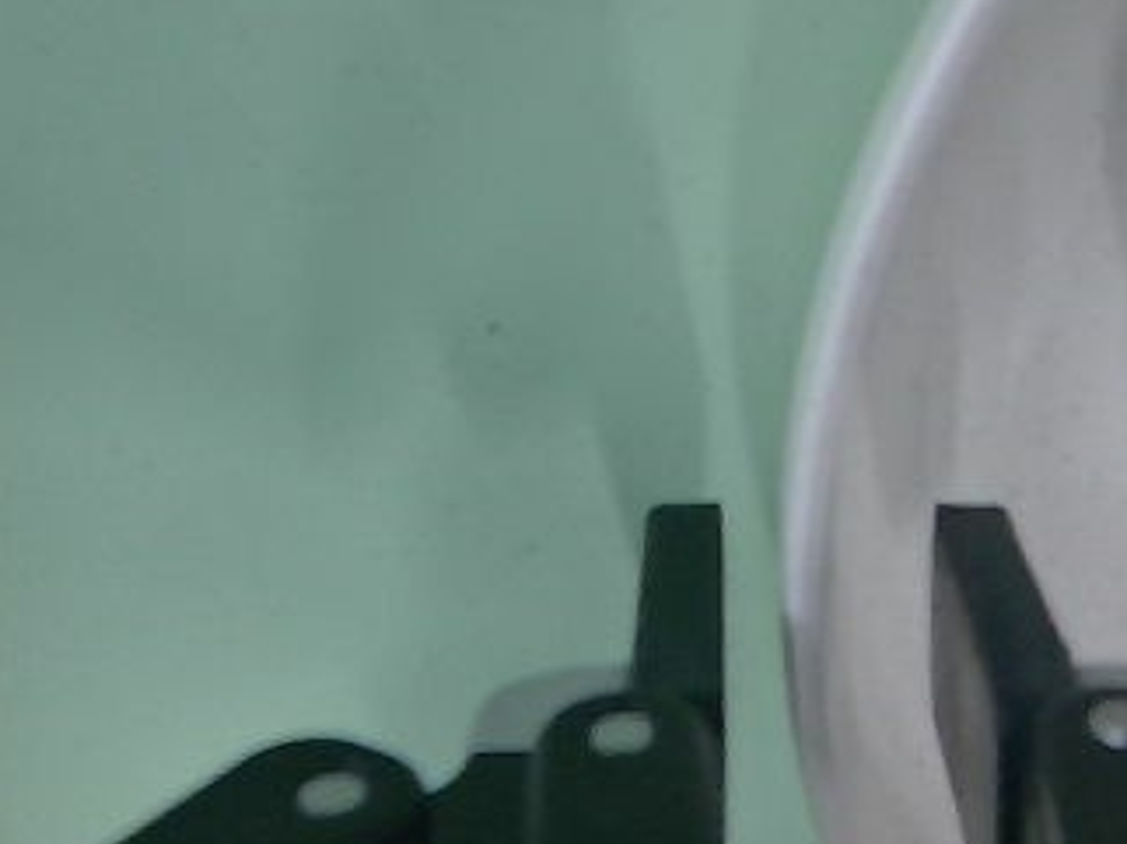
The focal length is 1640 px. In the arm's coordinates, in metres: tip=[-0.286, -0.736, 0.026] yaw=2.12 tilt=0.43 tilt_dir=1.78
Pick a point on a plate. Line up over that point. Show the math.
Plate: at (1044, 337)
Spot straight below the gripper: (836, 615)
Gap right in the picture ≈ 0.033 m
Gap up in the picture ≈ 0.017 m
Picture right, in the arm's axes = (cos(yaw), sin(yaw)) = (cos(2.12), sin(2.12)) = (-0.522, 0.853)
Picture up, in the arm's axes = (-sin(yaw), cos(yaw)) = (-0.853, -0.522)
Move = gap right * picture right + gap up * picture up = 0.033 * (-0.522, 0.853) + 0.017 * (-0.853, -0.522) = (-0.032, 0.019) m
Goal = tip + move = (-0.286, -0.736) + (-0.032, 0.019) = (-0.318, -0.717) m
Distance to move = sqrt((-0.032)^2 + 0.019^2) = 0.037 m
Lined up before moving (within 0.02 m)? 0.037 >= 0.02, so no
